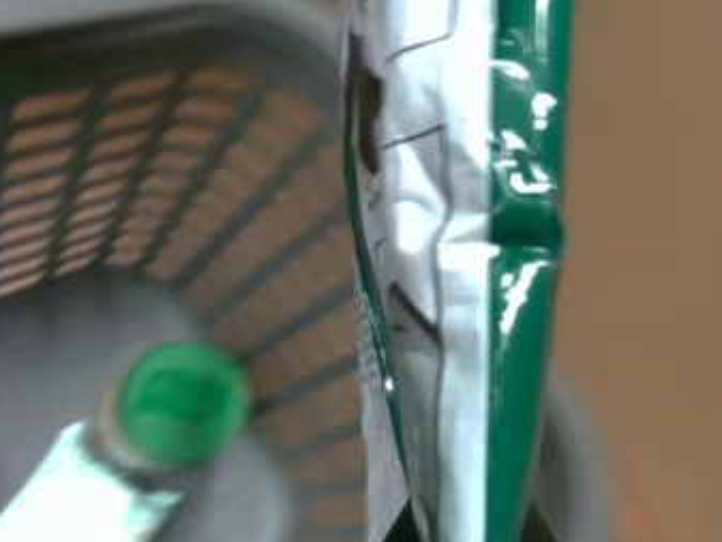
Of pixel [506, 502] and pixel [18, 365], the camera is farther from pixel [18, 365].
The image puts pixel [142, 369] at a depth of 38.9 cm.
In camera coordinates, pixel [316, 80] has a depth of 31.2 cm.
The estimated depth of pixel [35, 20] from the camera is 24.5 cm.
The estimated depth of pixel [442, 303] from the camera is 6.6 cm.
